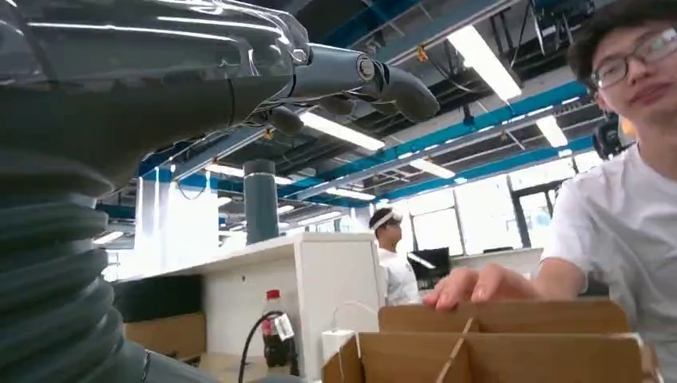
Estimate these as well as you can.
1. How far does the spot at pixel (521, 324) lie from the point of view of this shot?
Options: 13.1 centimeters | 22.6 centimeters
22.6 centimeters
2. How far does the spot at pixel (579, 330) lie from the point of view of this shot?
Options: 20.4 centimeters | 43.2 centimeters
20.4 centimeters
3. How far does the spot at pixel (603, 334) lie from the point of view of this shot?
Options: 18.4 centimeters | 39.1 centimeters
18.4 centimeters
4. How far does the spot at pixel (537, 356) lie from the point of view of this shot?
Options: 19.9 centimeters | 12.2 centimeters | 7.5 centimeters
19.9 centimeters
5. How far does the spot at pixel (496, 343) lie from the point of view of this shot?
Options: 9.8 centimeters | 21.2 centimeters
21.2 centimeters
